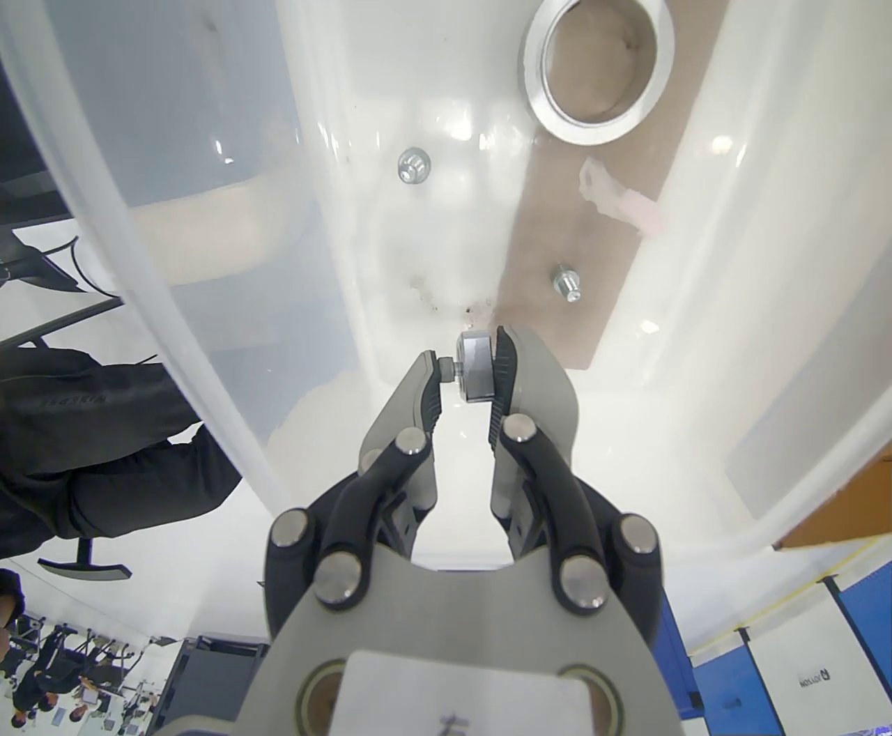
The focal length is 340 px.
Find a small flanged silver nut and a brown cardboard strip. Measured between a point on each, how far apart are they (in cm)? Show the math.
Small flanged silver nut: pixel (412, 166), depth ≈ 13.0 cm
Brown cardboard strip: pixel (557, 209), depth ≈ 14.5 cm
Offset in the image plane ≈ 6.2 cm
Depth offset = 14.5 - 13.0 = 1.5 cm
Straight-line distance = √(offset in the image plane² + depth offset²) = √(6.2² + 1.5²) = 6.4 cm
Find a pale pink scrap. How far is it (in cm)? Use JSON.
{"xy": [617, 198], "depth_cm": 14.3}
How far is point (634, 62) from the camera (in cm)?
11.3
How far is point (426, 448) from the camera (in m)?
0.087
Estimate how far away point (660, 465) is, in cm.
26.4
